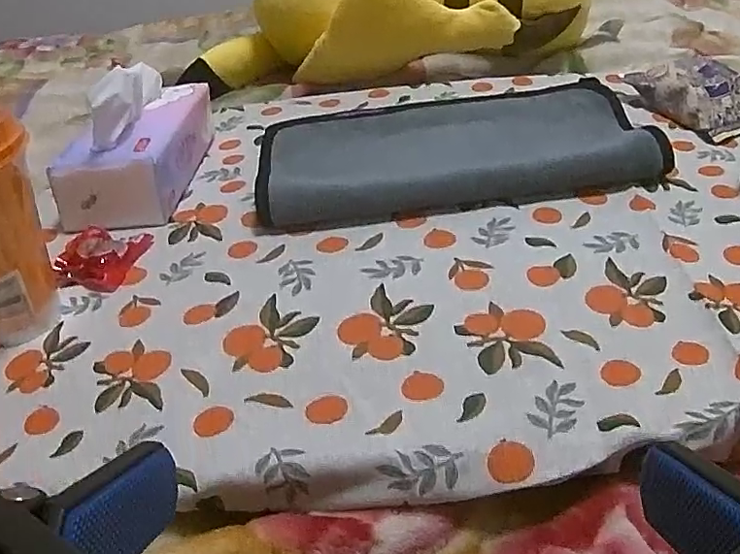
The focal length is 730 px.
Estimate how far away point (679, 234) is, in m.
0.460
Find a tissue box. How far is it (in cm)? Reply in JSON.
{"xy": [136, 163], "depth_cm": 48.8}
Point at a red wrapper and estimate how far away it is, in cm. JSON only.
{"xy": [102, 255], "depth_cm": 46.4}
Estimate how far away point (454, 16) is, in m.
0.706
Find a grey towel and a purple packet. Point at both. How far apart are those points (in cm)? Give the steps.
Grey towel: pixel (456, 158), depth ≈ 53.1 cm
Purple packet: pixel (704, 95), depth ≈ 59.1 cm
Difference across the image ≈ 23.8 cm
Depth difference = 59.1 - 53.1 = 6.0 cm
Straight-line distance = √(difference across the image² + depth difference²) = √(23.8² + 6.0²) = 24.5 cm
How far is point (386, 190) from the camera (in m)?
0.497
